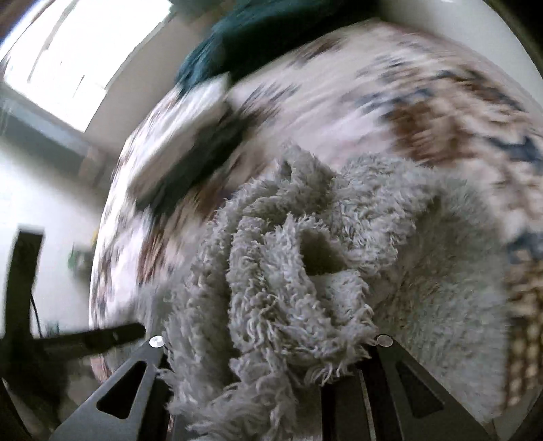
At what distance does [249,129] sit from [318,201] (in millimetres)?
258

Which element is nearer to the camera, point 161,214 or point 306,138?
point 306,138

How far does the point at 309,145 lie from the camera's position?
0.750 ft

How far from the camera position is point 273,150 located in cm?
25.9

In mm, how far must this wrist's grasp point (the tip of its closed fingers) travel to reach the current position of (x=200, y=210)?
212

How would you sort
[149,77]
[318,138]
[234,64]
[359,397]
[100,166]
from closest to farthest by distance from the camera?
[359,397]
[318,138]
[234,64]
[149,77]
[100,166]

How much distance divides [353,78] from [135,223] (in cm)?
55.5

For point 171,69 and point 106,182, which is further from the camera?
point 106,182

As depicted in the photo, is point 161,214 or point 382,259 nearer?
point 382,259

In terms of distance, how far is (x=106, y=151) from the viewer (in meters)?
1.532

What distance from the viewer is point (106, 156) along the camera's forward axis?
1.576 metres

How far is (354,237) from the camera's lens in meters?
0.093

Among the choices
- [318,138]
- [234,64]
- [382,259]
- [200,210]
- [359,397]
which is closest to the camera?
[359,397]

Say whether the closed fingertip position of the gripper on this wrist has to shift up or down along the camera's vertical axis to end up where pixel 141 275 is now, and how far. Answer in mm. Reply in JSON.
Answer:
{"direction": "down", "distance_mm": 53}

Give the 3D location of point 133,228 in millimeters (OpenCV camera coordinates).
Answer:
(-346, -4, 443)

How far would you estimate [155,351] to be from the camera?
63 millimetres

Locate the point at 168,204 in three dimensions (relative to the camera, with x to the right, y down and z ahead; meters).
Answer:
(-0.202, -0.050, 0.373)

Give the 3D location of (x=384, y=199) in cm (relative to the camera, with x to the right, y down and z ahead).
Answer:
(5.7, -1.5, 9.1)

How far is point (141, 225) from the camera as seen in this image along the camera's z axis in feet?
1.363

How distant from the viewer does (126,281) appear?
1.237ft

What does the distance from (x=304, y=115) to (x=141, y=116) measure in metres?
1.845

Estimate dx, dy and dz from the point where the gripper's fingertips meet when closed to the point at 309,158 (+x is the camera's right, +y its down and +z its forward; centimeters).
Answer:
(2.1, -7.7, -1.7)

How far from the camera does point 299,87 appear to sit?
10.92 inches

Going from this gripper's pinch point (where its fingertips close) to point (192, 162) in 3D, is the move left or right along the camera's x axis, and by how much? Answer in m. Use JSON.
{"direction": "left", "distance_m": 0.146}

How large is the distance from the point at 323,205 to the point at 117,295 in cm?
52.6

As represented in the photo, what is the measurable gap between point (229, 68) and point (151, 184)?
1.424ft

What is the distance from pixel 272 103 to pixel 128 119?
1.840 m
